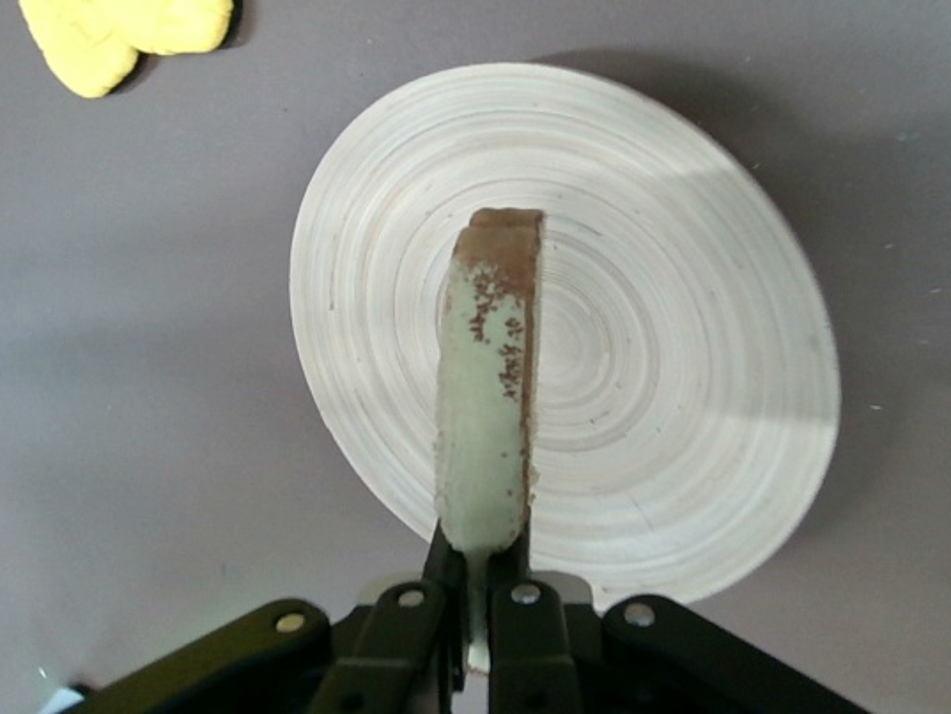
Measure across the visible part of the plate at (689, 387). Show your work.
Actual size ~ 29.0 cm
Opposite edges: (298, 222), (834, 435)
Apparent size = sqrt((834 - 298)**2 + (435 - 222)**2) = 577 px
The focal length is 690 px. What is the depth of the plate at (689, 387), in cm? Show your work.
Distance from the camera = focal length * actual size / apparent size = 690 * 29.0 / 577 = 34.7 cm
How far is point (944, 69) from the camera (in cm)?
26.6
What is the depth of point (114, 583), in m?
0.720
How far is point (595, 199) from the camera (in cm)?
32.5
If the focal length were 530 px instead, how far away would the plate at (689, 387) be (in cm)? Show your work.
Distance from the camera = focal length * actual size / apparent size = 530 * 29.0 / 577 = 26.6 cm
